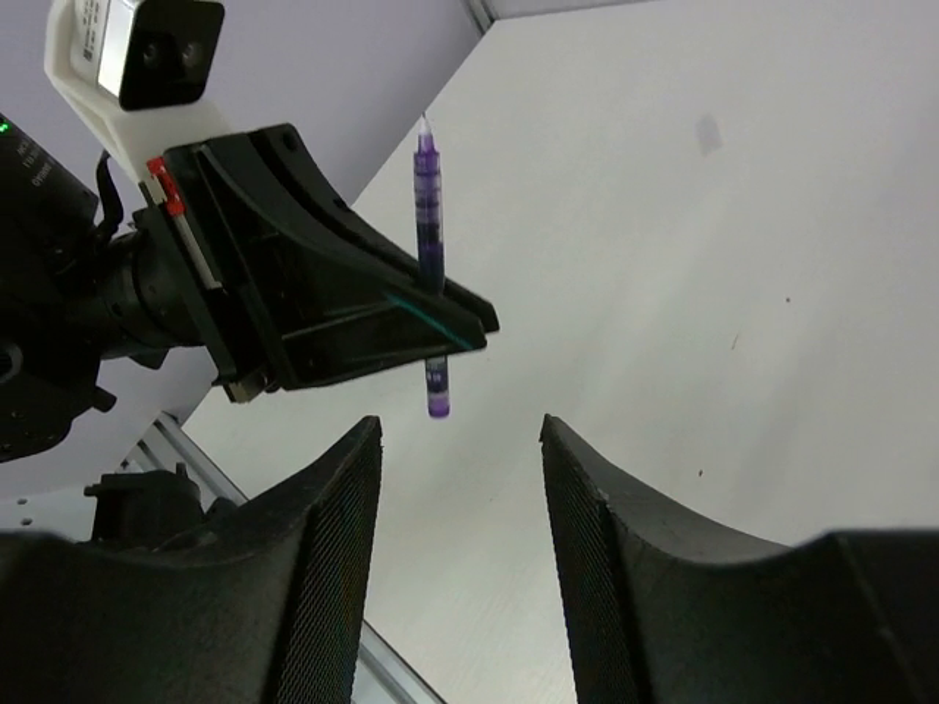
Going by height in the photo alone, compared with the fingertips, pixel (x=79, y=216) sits higher.
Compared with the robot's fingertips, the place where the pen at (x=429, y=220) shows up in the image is higher.
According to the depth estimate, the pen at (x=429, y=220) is 20 centimeters from the camera.
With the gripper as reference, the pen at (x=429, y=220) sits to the left.
